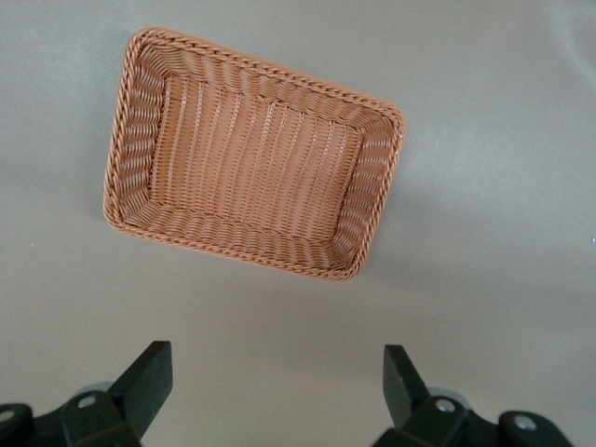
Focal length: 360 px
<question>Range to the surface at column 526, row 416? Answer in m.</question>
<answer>0.097 metres</answer>
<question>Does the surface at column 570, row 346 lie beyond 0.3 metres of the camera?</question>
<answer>yep</answer>
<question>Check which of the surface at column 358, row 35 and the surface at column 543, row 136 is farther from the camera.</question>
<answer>the surface at column 543, row 136</answer>
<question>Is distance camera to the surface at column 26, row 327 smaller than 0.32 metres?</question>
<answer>nope</answer>
